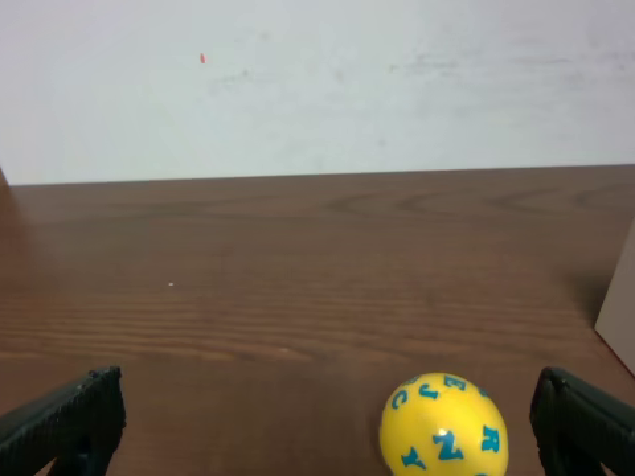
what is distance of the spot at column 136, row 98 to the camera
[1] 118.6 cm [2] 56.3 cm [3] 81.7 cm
2
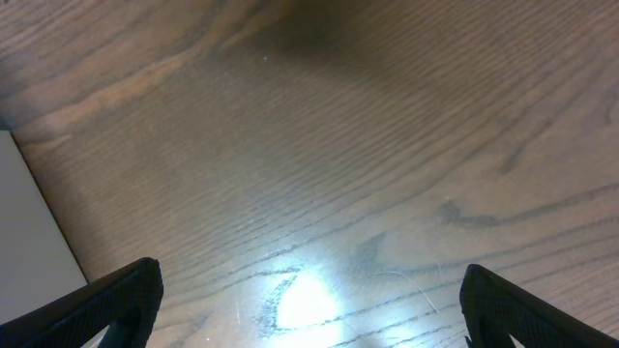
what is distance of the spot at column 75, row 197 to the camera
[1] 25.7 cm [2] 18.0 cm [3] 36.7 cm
1
